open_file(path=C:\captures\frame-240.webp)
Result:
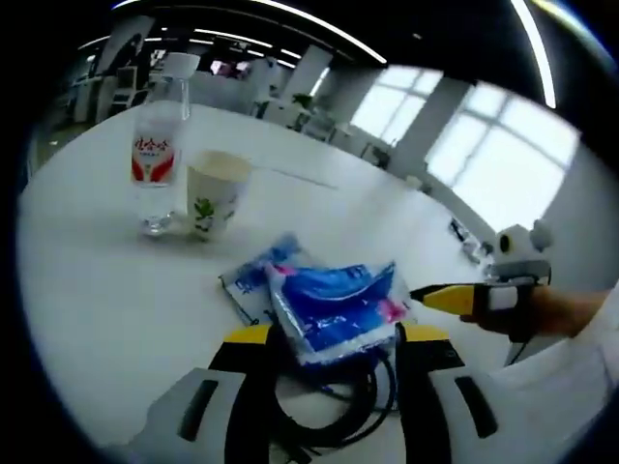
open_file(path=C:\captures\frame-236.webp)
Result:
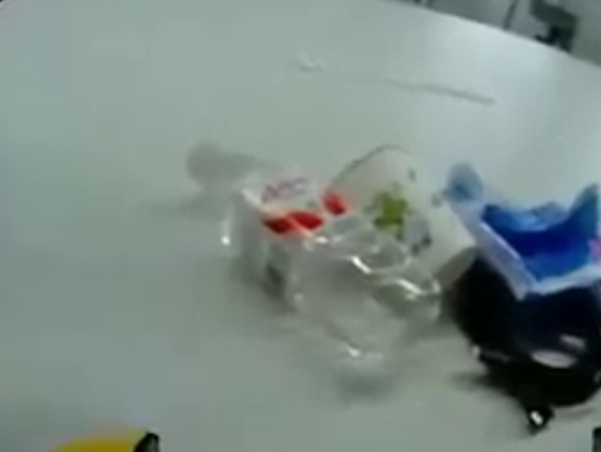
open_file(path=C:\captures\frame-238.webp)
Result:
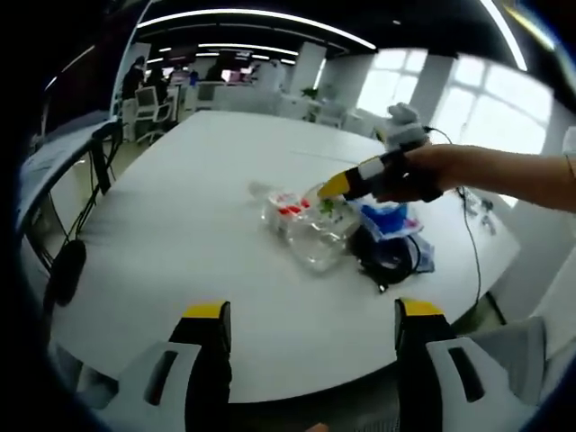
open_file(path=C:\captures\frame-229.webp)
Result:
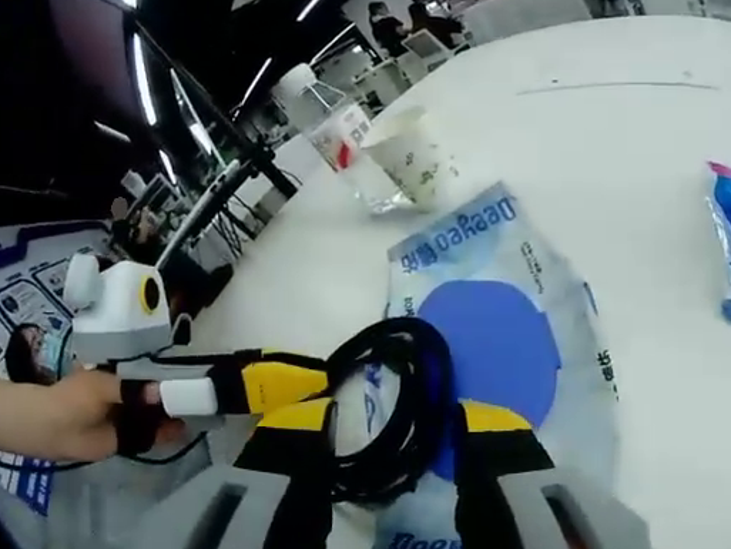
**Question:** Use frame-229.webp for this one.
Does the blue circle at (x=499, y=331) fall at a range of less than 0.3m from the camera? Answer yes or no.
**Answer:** yes

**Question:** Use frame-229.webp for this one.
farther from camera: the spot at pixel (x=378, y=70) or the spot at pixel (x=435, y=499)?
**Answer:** the spot at pixel (x=378, y=70)

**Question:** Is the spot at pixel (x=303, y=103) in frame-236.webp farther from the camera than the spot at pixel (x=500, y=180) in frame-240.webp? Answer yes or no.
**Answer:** no

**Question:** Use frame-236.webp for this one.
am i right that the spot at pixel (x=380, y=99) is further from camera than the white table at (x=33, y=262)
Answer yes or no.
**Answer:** yes

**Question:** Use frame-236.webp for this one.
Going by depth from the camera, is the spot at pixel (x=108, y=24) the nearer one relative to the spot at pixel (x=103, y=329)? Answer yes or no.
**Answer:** no

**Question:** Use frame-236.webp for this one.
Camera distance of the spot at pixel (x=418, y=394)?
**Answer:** ~0.24m

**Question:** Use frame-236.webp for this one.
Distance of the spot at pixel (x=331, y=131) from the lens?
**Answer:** ~0.45m

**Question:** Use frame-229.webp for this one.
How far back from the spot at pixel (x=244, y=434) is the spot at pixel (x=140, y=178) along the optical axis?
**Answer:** ~3.22m

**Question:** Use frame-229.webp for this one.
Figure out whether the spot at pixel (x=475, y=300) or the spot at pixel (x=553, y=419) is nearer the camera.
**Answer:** the spot at pixel (x=553, y=419)

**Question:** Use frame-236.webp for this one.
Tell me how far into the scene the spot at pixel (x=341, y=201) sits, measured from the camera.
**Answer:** ~0.27m

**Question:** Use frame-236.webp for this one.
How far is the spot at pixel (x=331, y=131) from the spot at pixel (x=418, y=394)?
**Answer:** ~0.28m

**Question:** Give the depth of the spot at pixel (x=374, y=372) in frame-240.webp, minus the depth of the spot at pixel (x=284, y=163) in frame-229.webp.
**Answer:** -1.81m

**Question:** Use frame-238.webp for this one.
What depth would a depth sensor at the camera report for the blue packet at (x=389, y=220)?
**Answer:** ~0.31m

